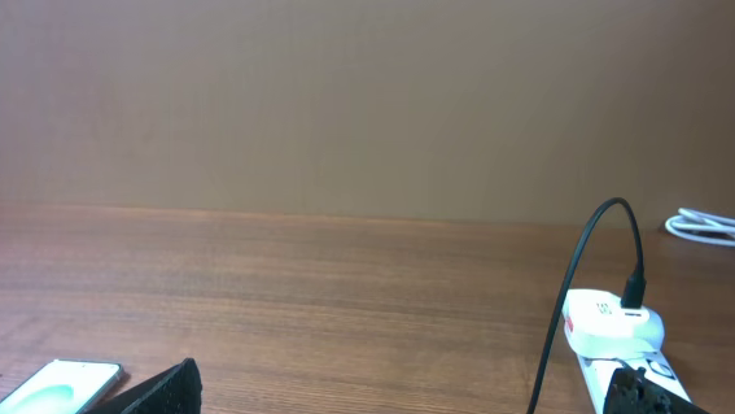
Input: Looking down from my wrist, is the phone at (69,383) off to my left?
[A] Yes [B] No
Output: A
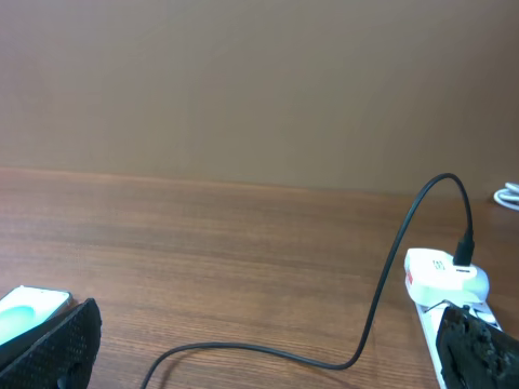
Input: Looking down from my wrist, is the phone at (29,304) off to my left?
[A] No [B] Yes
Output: B
